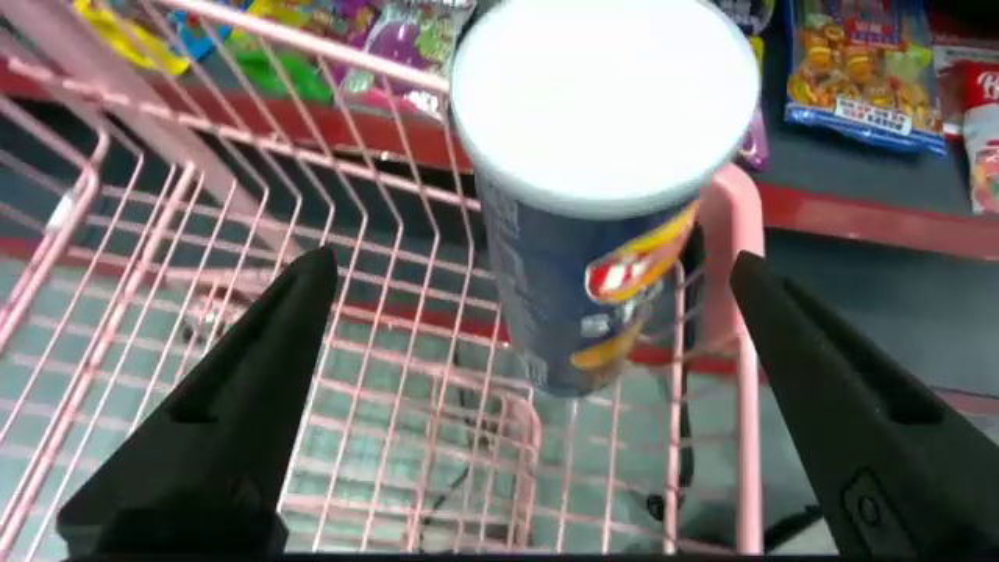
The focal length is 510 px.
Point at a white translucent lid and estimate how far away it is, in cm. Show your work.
Pixel: (604, 86)
Edges: (453, 109), (753, 109)
Size in pixels = 753 − 453 = 300 px
Real size ≈ 6.9 cm
Distance = focal length × real size / size in pixels = 510 × 6.9 / 300 = 11.7 cm
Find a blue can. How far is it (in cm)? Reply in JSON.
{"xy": [590, 174], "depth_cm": 11.2}
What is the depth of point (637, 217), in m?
0.12
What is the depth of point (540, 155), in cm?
11.4
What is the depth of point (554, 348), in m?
0.20
